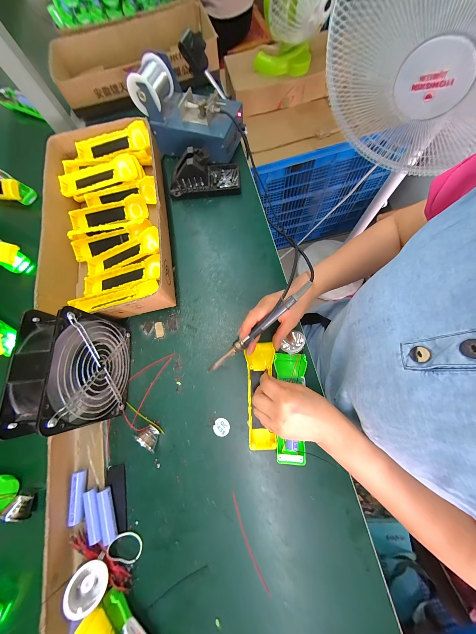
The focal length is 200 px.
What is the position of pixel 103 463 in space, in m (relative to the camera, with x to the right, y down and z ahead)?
(-0.220, 0.239, 0.327)

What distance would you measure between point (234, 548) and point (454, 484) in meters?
0.299

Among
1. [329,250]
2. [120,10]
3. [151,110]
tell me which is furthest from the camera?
[329,250]

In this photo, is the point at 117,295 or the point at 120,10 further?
the point at 120,10

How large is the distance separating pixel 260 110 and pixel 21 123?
0.791 metres

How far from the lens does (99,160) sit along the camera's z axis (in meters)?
0.441

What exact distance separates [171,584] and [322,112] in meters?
1.366

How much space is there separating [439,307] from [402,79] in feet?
1.332

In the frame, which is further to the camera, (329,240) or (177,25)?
(329,240)

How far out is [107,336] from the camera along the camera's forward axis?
1.025ft

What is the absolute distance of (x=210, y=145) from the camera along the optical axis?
0.440 m

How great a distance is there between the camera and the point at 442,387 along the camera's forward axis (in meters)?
0.164

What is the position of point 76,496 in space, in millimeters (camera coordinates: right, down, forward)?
(-240, 266, 297)

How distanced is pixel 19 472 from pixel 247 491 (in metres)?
0.388

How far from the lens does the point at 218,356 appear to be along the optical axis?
1.198ft

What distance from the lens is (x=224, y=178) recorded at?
45.9 cm

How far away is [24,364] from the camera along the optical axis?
225 mm

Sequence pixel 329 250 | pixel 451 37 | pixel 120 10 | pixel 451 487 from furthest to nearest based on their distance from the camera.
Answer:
pixel 329 250, pixel 120 10, pixel 451 37, pixel 451 487

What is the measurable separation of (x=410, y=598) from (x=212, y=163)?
130.2 centimetres

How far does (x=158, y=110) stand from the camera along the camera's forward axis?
0.415 m

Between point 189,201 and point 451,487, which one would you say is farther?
point 189,201

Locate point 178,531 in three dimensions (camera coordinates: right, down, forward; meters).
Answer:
(-0.088, 0.317, 0.296)

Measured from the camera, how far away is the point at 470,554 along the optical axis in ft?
0.645
